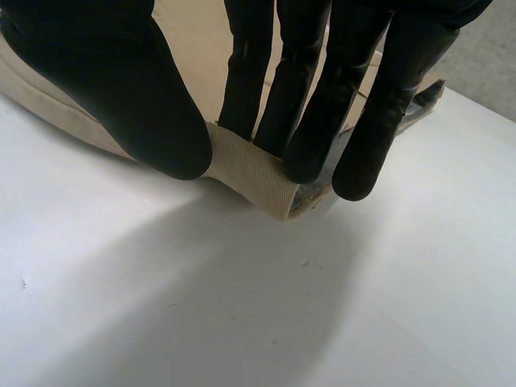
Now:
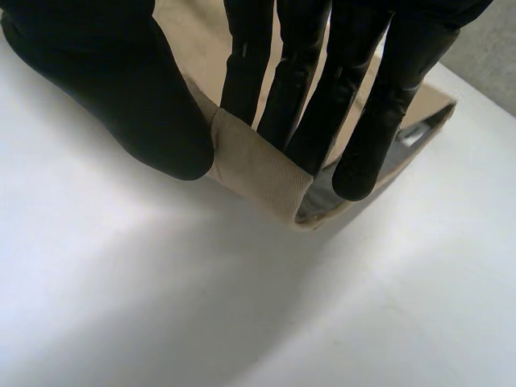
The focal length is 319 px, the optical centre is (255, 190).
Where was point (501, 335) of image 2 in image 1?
[444, 273]
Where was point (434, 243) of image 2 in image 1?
hidden
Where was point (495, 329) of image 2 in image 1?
[437, 267]
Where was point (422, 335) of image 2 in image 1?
[353, 290]
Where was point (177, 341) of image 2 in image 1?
out of view
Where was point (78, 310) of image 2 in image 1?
out of view
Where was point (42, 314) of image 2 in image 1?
out of view
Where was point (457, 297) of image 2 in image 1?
[391, 242]
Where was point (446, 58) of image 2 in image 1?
hidden
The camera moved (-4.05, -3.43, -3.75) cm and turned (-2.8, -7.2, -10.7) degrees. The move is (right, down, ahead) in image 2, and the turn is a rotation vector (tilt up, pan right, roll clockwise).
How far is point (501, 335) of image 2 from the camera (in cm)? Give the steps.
In image 1: (444, 273)
Lens distortion: small
Corrected for the turn = (444, 273) rotated by (2.8, 7.2, 10.7) degrees = (480, 303)
Shift in y = 303 - 335 = -32 px
Pixels from centre = 303 - 190 = 113 px
Depth = (focal length * move down - pixels from centre * move ahead) / shift = (319 * (-3.43) - 113 * (-3.75)) / (-32) = (-1094.17 - (-423.75)) / (-32) = -670.42 / (-32) = 21.0 cm
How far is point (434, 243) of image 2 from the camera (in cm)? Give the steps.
In image 1: hidden, so can't triangulate
Depth: about 23.5 cm
